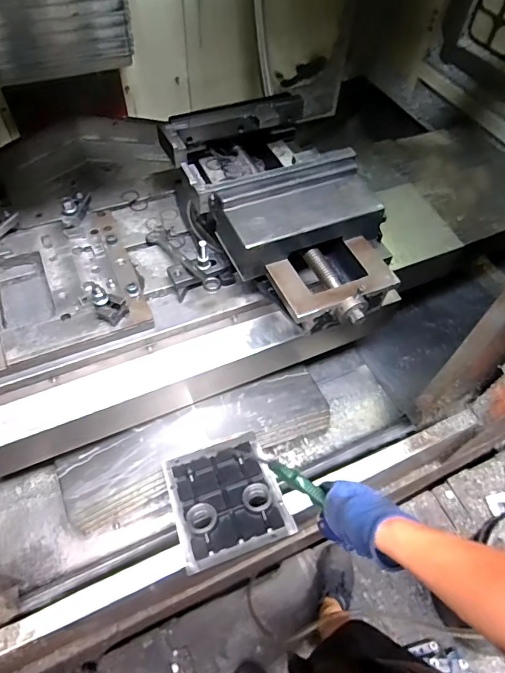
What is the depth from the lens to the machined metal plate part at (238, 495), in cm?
88.7
